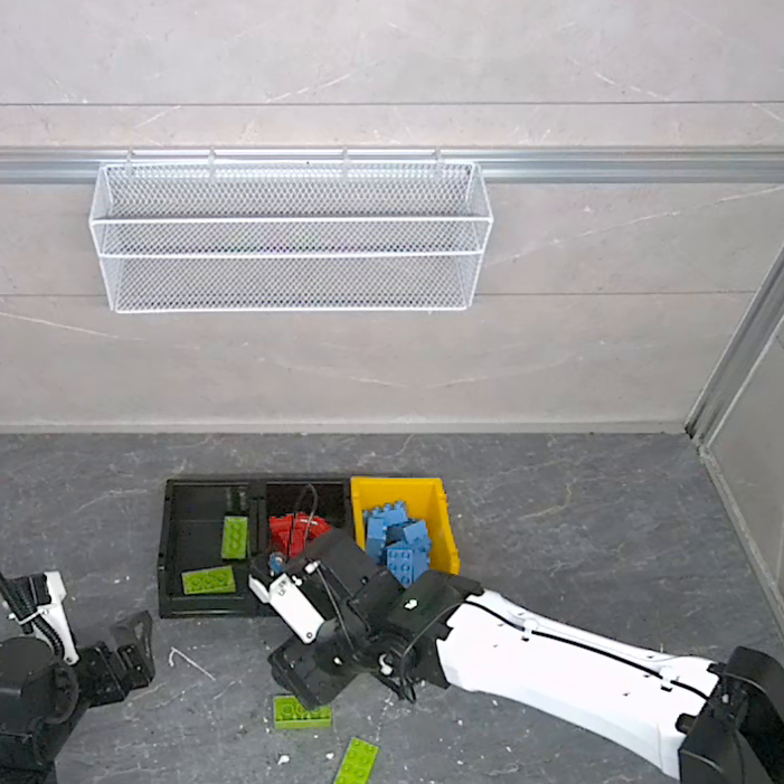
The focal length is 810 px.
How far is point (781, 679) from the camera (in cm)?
49.0
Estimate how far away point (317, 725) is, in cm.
93.1
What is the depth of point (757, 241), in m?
1.029
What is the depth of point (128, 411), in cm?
124.8
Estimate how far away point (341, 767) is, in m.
0.894
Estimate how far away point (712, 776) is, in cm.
45.3
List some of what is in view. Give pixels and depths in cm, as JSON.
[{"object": "white wire mesh basket", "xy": [189, 252], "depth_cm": 102.5}]
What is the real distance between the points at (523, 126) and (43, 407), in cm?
76.1
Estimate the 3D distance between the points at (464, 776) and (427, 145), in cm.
71.2
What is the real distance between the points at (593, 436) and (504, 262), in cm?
33.8
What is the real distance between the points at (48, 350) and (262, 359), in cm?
30.1
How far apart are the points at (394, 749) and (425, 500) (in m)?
0.334
